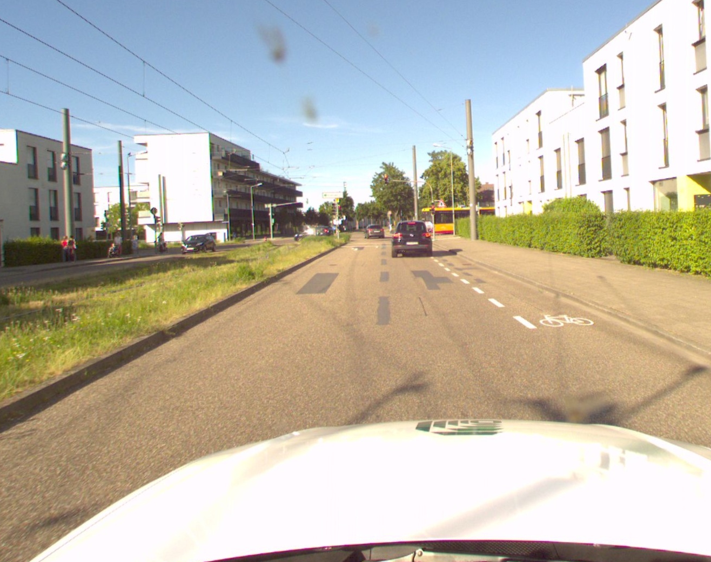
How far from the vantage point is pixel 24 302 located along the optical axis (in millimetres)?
13447

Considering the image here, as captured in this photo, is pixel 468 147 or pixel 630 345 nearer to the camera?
pixel 630 345

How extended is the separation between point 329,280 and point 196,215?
73.7 meters

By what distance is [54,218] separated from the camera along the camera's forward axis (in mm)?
44325

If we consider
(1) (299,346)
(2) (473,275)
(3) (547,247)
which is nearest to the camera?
(1) (299,346)

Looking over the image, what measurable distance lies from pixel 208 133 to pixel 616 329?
83.3 m

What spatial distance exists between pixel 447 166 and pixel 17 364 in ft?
235

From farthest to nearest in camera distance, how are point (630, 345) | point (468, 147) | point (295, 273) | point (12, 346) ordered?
point (468, 147), point (295, 273), point (12, 346), point (630, 345)

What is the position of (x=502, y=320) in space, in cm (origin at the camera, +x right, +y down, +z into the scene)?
(228, 59, 782)

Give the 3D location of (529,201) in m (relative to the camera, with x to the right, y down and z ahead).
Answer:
(12.63, -5.54, 35.54)

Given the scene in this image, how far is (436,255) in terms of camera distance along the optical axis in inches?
929

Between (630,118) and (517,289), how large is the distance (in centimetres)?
1312

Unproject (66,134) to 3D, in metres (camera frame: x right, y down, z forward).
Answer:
(-18.37, -9.69, 37.61)

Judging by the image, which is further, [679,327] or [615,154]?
[615,154]

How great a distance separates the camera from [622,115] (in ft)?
65.4

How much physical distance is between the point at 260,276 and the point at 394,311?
6.29 metres

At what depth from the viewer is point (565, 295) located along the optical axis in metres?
9.80

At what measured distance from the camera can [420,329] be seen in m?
7.39

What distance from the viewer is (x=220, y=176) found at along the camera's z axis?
8342 centimetres

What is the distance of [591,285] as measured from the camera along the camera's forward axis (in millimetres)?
10175

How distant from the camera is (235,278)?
13.6m

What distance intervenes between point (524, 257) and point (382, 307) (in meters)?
10.1

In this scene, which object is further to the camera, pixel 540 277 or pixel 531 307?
pixel 540 277
